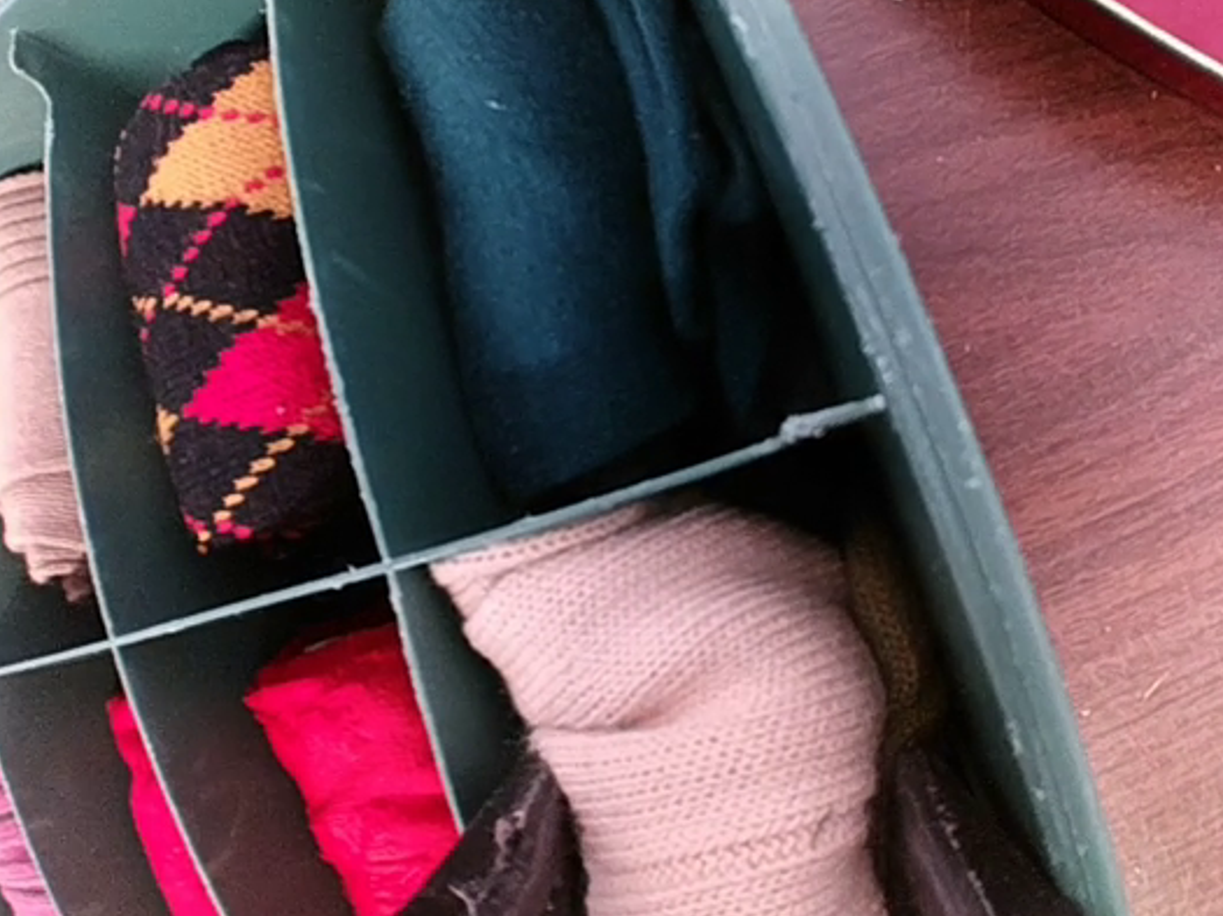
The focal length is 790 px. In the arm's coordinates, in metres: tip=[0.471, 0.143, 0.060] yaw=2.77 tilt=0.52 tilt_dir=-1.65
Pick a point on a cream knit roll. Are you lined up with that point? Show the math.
Cream knit roll: pixel (683, 660)
Where the gripper would land: (728, 791)
Offset right in the picture ≈ -0.001 m
Offset up in the picture ≈ 0.024 m
Picture right, in the arm's axes = (cos(yaw), sin(yaw)) = (cos(2.77), sin(2.77)) = (-0.932, 0.363)
Picture up, in the arm's axes = (-sin(yaw), cos(yaw)) = (-0.363, -0.932)
Move = offset right * picture right + offset up * picture up = -0.001 * (-0.932, 0.363) + 0.024 * (-0.363, -0.932) = (-0.008, -0.023) m
Goal = tip + move = (0.471, 0.143) + (-0.008, -0.023) = (0.463, 0.120) m
Distance to move = sqrt((-0.008)^2 + (-0.023)^2) = 0.024 m
Lined up (within 0.02 m)? 0.024 >= 0.02, so no
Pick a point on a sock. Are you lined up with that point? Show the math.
Sock: pixel (31, 476)
Where the gripper would land: (728, 791)
Offset right in the picture ≈ -0.129 m
Offset up in the picture ≈ 0.038 m
Picture right, in the arm's axes = (cos(yaw), sin(yaw)) = (cos(2.77), sin(2.77)) = (-0.932, 0.363)
Picture up, in the arm's axes = (-sin(yaw), cos(yaw)) = (-0.363, -0.932)
Move = offset right * picture right + offset up * picture up = -0.129 * (-0.932, 0.363) + 0.038 * (-0.363, -0.932) = (0.106, -0.082) m
Goal = tip + move = (0.471, 0.143) + (0.106, -0.082) = (0.577, 0.061) m
Distance to move = sqrt(0.106^2 + (-0.082)^2) = 0.134 m
Lined up (within 0.02 m)? 0.134 >= 0.02, so no
